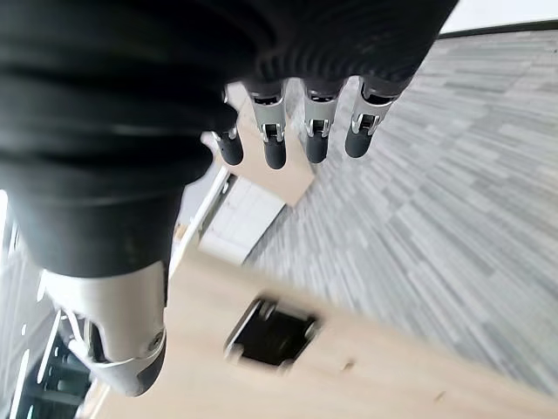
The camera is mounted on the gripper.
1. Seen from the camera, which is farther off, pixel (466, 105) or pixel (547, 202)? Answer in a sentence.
I'd go with pixel (466, 105).
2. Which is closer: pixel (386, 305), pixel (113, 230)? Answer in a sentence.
Pixel (113, 230) is in front.
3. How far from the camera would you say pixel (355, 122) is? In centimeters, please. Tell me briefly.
15.9 cm.
